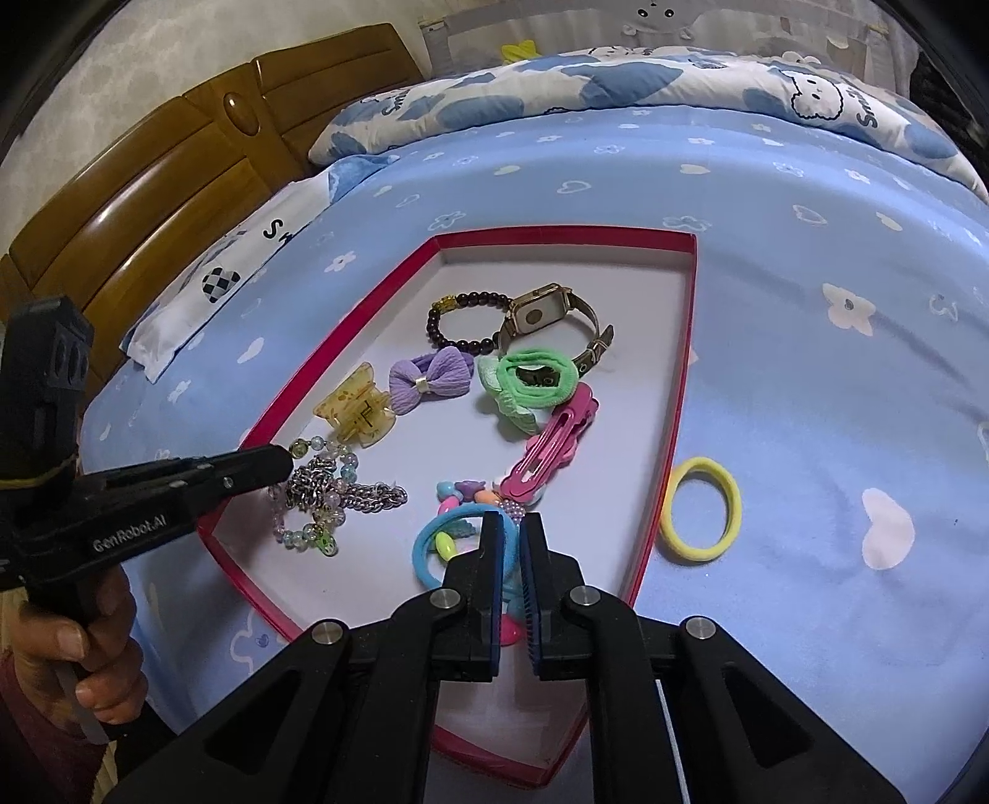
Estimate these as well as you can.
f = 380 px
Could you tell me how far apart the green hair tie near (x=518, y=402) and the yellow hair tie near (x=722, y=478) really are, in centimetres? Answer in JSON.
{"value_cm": 9.1}
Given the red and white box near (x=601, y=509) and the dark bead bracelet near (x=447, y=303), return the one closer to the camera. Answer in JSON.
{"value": "red and white box"}
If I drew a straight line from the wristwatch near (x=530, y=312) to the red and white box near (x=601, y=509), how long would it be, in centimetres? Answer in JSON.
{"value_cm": 11.8}
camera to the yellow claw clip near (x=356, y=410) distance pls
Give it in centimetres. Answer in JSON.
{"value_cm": 18.6}
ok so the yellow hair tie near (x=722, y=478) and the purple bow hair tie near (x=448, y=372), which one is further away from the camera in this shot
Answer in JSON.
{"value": "purple bow hair tie"}
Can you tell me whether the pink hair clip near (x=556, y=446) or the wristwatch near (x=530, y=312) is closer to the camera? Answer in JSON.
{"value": "pink hair clip"}
